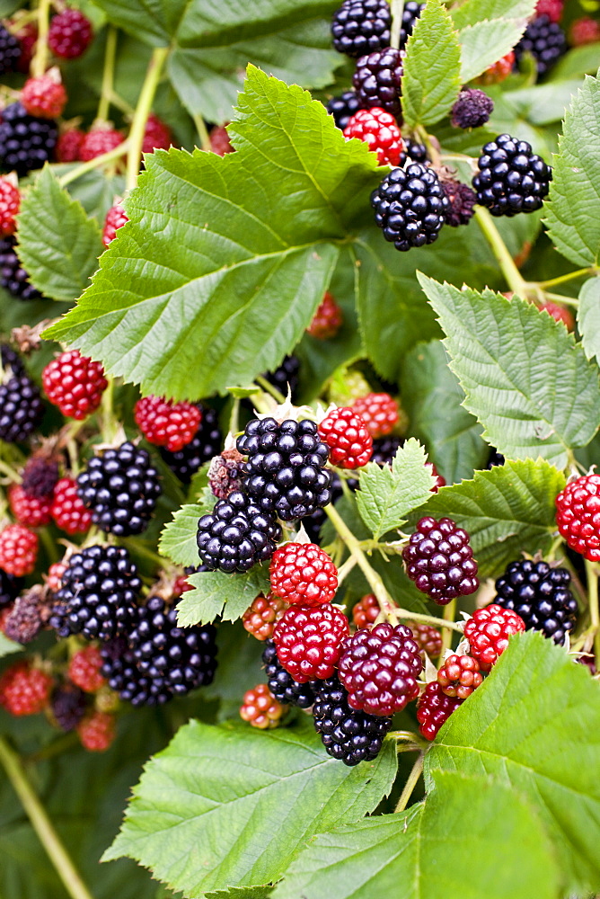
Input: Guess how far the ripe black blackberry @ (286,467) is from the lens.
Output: It's roughly 22.5 centimeters from the lens.
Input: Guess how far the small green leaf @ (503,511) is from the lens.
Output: It's roughly 25.3 centimeters from the lens.
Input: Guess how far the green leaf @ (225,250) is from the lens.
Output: It's roughly 27.0 centimeters from the lens.
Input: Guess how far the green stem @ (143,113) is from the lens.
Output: It's roughly 30.5 centimeters from the lens.
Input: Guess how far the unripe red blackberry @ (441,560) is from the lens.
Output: It's roughly 22.8 centimeters from the lens.
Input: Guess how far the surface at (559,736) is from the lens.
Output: It's roughly 20.6 centimeters from the lens.
